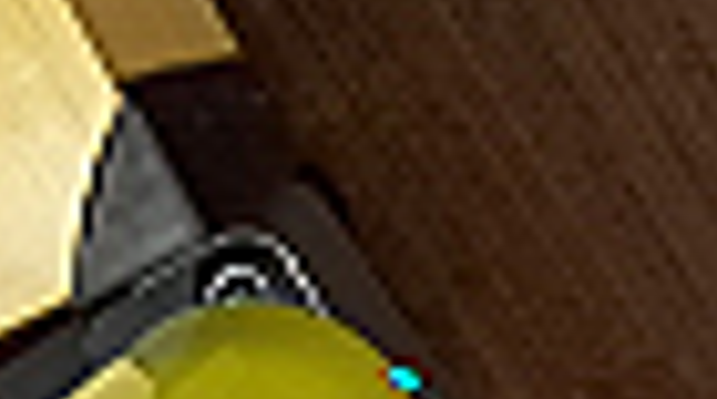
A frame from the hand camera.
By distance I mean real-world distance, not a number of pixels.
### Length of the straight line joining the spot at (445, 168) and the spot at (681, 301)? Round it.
29 centimetres

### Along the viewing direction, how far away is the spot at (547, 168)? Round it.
102 centimetres

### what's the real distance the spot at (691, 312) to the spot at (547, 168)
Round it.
22 centimetres

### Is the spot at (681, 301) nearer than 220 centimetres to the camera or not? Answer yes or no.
yes

